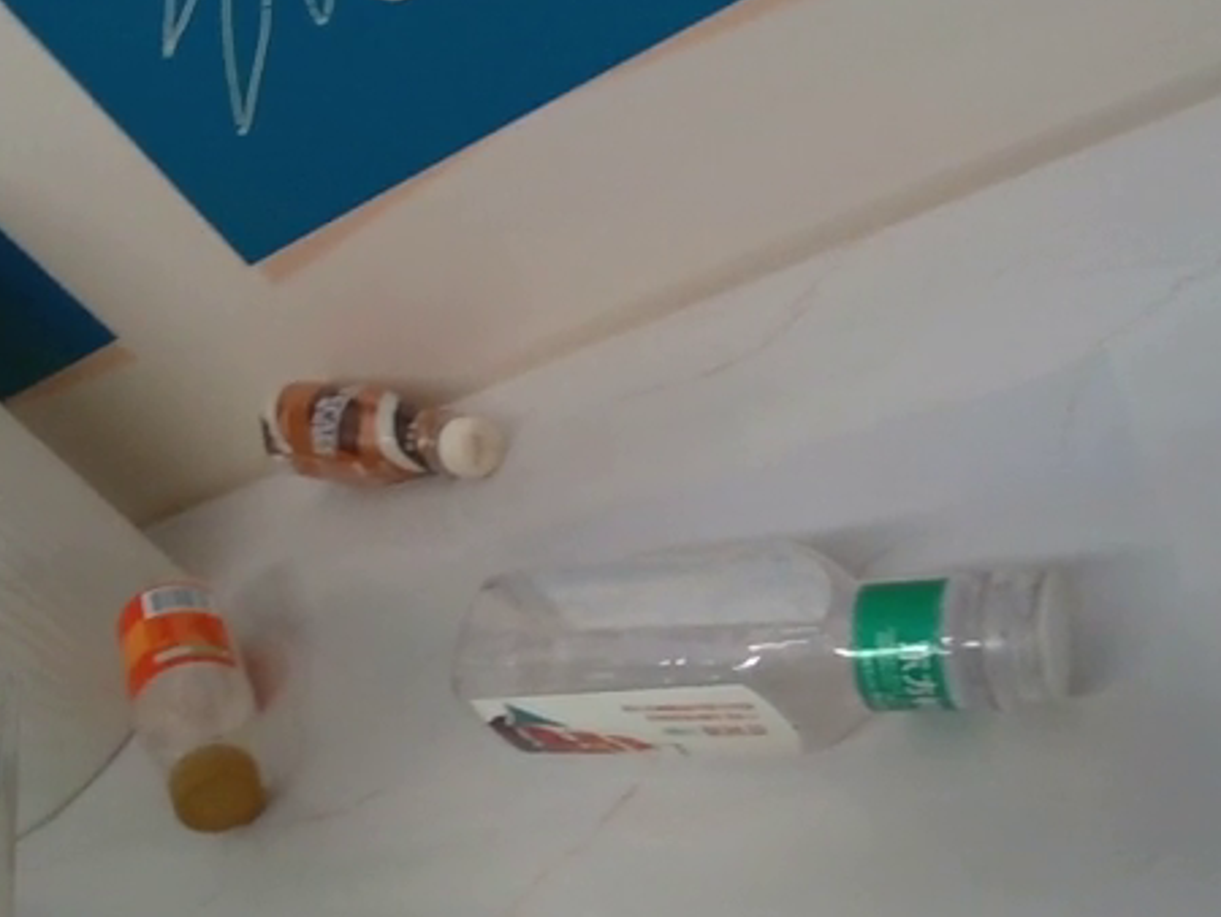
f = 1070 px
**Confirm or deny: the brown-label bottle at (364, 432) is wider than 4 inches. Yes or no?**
no

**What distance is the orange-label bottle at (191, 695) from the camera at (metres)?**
0.524 metres

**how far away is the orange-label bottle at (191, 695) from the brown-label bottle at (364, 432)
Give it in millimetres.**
172 millimetres

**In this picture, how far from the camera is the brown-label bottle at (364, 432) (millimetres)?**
595 millimetres

